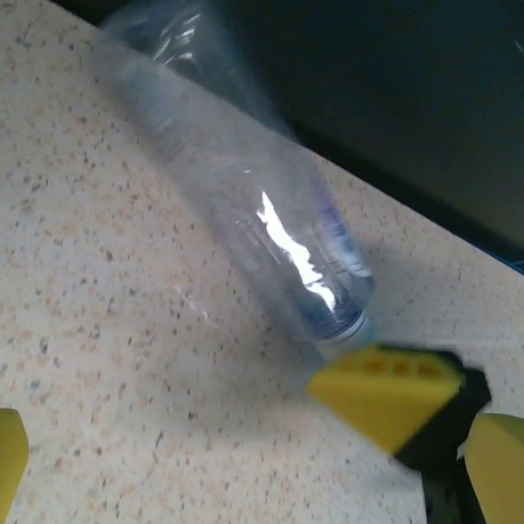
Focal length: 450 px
am I lined up on the bottle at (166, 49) to within 5 centimeters
no

If we only count the gripper's forward direction, how far is the bottle from the fingertips? Answer in centimetres. Digits only.
17.4

